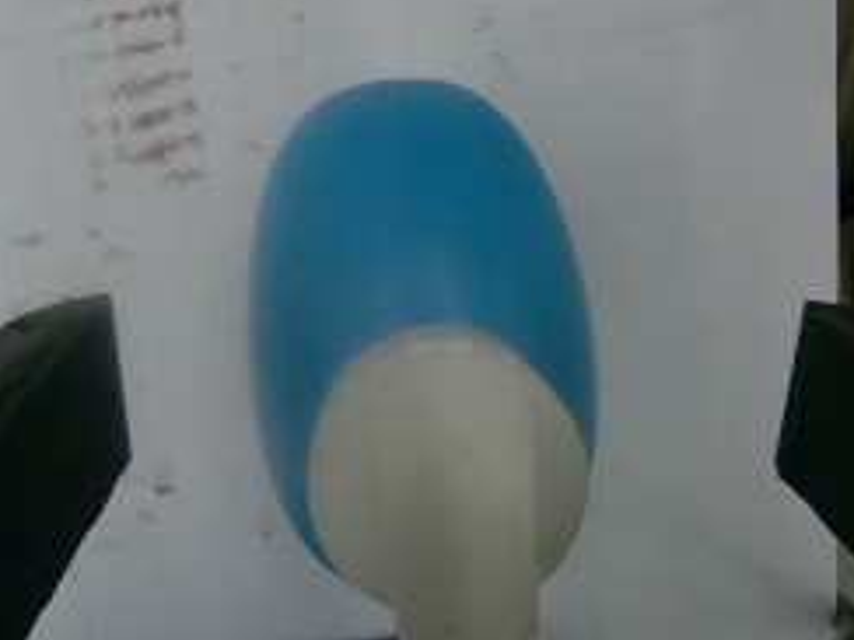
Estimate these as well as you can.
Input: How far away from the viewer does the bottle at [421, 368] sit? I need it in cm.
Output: Close to 8.6 centimetres.
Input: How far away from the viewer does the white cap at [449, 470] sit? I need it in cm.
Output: Close to 7.9 centimetres.
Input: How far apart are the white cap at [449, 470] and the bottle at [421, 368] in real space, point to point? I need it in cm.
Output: ~1.2 centimetres
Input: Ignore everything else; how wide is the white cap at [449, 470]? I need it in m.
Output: Around 0.031 metres, I'd say.
